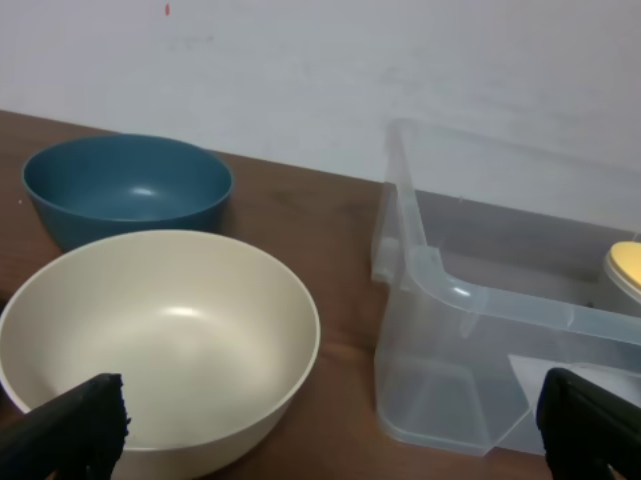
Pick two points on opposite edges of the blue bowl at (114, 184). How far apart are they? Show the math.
True size ≈ 15.4 cm
Opposite edges: (32, 200), (231, 173)
Size in pixels = sqrt((231 - 32)^2 + (200 - 173)^2) = 201 px
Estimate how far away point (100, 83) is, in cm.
58.9
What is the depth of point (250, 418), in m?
0.262
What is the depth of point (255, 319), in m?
0.306
